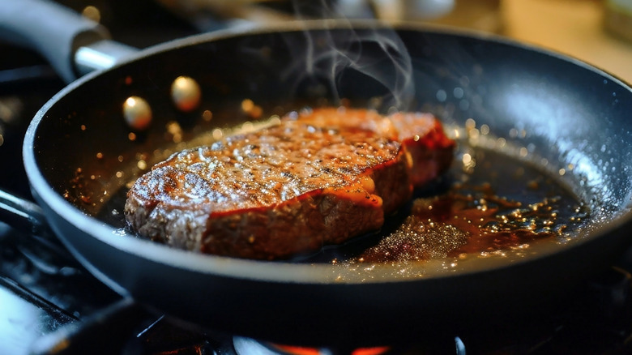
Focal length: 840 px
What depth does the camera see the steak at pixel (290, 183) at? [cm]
35.8 cm
